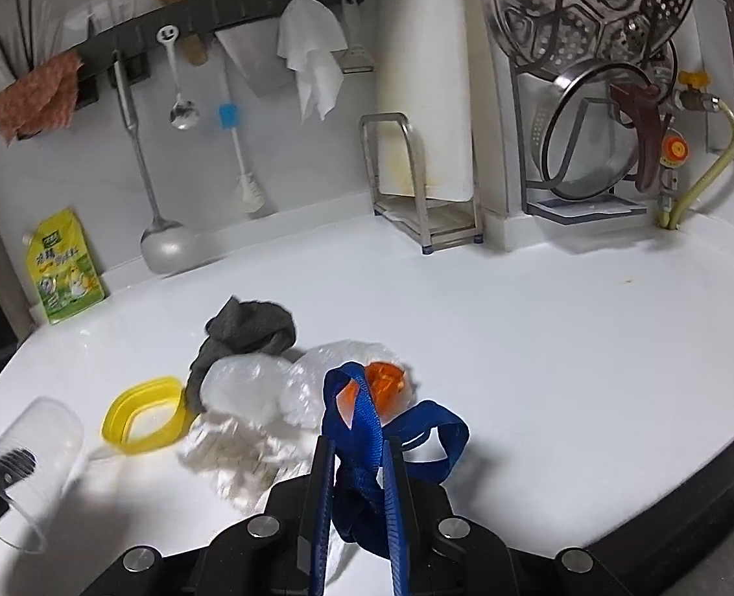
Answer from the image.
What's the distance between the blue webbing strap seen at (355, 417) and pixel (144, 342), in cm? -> My estimate is 37.1 centimeters.
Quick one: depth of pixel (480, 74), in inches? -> Estimated at 15.0 inches.
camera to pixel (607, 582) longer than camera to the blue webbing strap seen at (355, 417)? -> No
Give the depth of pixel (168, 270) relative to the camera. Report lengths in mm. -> It's 577 millimeters away.
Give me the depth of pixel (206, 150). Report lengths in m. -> About 0.563 meters from the camera.
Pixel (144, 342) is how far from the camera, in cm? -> That's 40.5 centimeters.
